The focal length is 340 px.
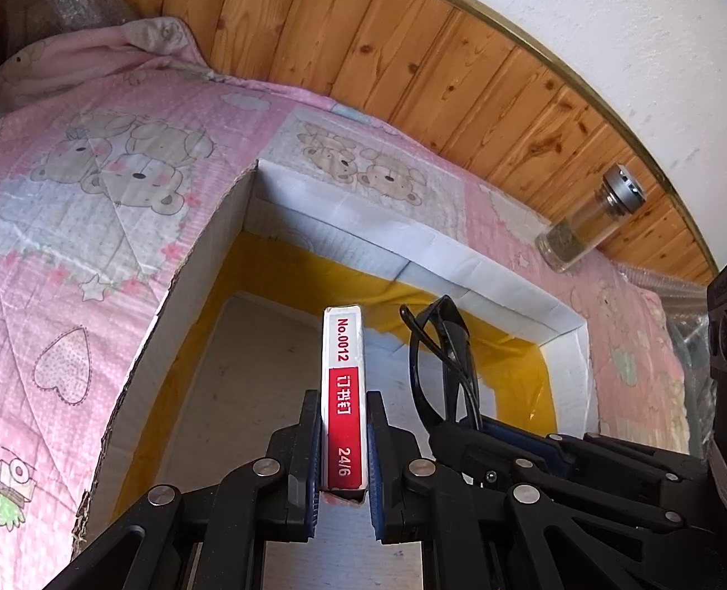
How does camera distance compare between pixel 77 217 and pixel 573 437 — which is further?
pixel 77 217

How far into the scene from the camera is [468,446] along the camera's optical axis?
0.125 m

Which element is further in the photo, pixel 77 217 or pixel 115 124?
pixel 115 124

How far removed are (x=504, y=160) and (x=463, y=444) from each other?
475 millimetres

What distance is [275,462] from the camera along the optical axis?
0.077 meters

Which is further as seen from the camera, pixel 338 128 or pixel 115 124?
pixel 338 128

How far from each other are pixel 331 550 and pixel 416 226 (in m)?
0.197

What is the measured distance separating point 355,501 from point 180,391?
114 mm

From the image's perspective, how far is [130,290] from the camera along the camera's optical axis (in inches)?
7.92

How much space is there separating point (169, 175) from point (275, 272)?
0.165m

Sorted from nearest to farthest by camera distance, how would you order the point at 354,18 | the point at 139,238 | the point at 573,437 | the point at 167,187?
the point at 573,437
the point at 139,238
the point at 167,187
the point at 354,18

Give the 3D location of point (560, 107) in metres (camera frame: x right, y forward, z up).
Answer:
(0.286, 0.381, 0.271)

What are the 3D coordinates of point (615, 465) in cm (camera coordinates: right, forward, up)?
(10.6, 10.0, -6.7)

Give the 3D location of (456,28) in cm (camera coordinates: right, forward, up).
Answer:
(12.2, 31.9, 33.2)

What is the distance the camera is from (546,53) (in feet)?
1.052

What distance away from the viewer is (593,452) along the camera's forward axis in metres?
0.108

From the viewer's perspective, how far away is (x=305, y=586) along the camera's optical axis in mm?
151

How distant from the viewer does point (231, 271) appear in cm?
18.5

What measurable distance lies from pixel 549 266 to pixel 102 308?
531 millimetres

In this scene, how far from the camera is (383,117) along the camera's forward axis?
0.443 metres

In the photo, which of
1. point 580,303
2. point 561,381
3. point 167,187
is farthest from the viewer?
point 580,303

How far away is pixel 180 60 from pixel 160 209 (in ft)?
0.935

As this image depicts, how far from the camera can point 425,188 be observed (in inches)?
16.05
